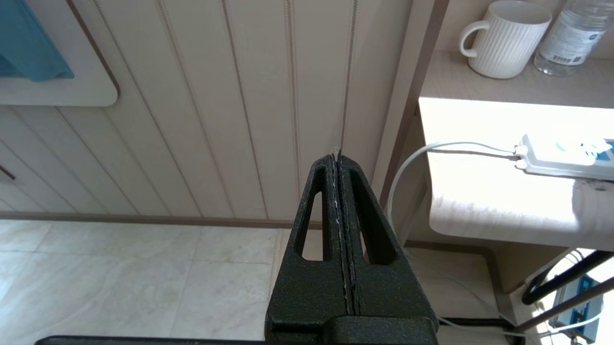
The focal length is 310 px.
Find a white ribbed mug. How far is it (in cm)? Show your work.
Location: (512, 27)
Edges: (477, 21), (532, 52)
Apparent size = sqrt((532 - 477)^2 + (52 - 21)^2) = 63 px
Real size: about 9.4 cm
Depth = focal length * real size / apparent size = 310 * 9.4 / 63 = 46.3 cm
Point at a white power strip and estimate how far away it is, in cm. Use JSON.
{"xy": [578, 157], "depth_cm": 34.8}
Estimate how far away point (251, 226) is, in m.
1.06
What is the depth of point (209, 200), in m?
0.97
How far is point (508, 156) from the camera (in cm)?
38.3
